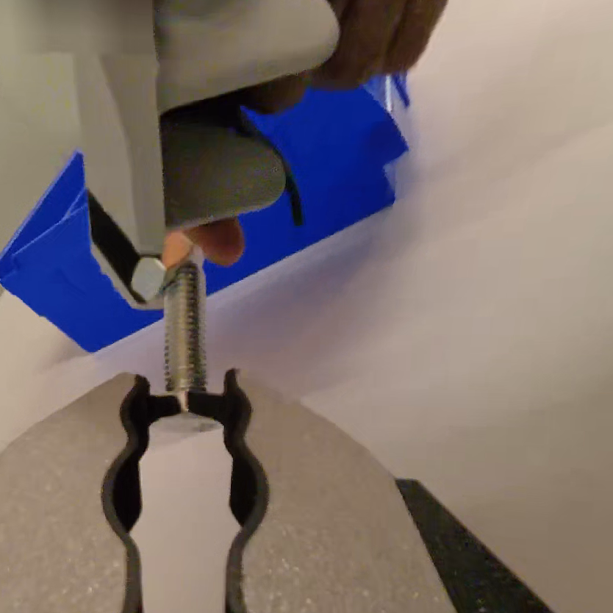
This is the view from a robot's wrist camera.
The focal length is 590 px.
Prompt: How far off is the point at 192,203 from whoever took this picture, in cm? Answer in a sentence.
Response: From where the picture was taken, the point at 192,203 is about 17cm away.

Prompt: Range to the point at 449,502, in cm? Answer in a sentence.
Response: From the viewpoint of this photo, the point at 449,502 is 20cm away.

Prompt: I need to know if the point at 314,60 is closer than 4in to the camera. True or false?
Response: False.

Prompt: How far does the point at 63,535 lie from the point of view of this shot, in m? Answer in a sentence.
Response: The camera is separated from the point at 63,535 by 0.07m.

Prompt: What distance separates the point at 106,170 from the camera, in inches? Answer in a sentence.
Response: The camera is separated from the point at 106,170 by 5in.

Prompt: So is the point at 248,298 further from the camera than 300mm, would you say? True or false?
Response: True.

